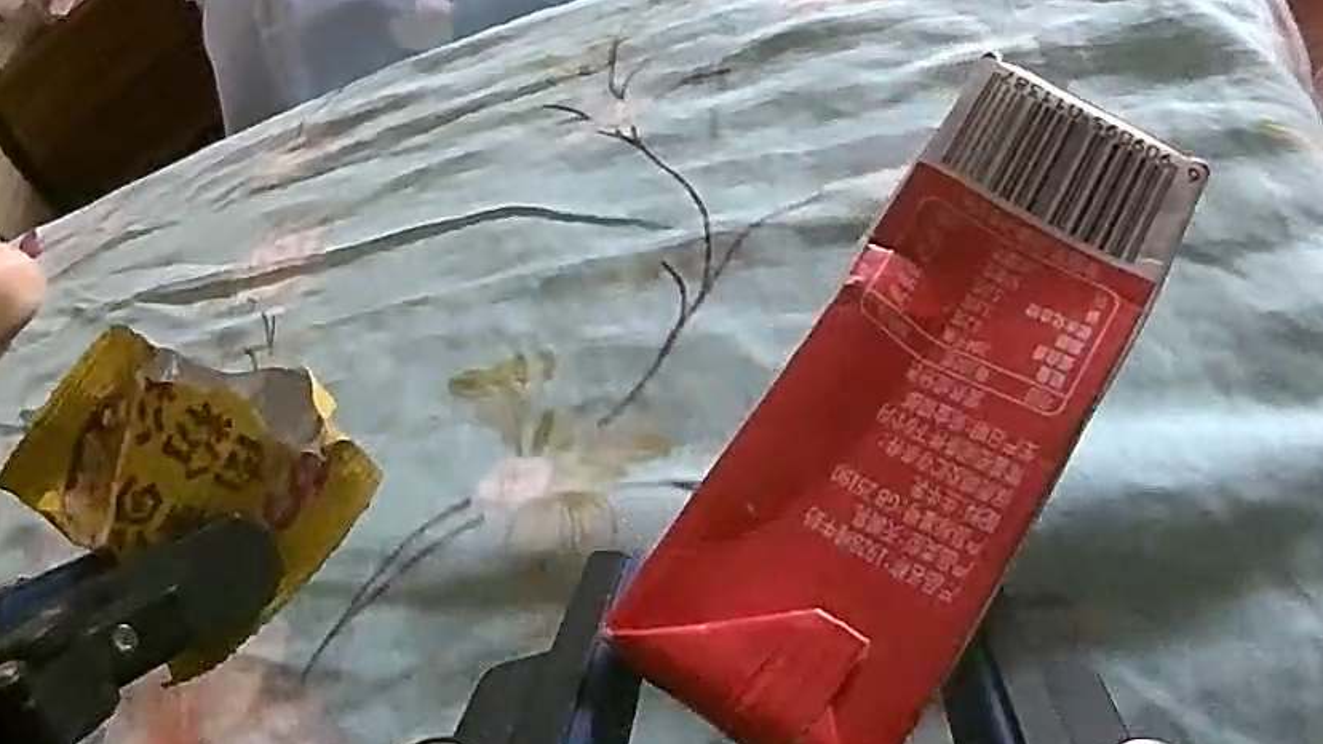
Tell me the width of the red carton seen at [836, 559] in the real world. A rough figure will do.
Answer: 32 millimetres
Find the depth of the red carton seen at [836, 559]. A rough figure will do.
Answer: 99 millimetres
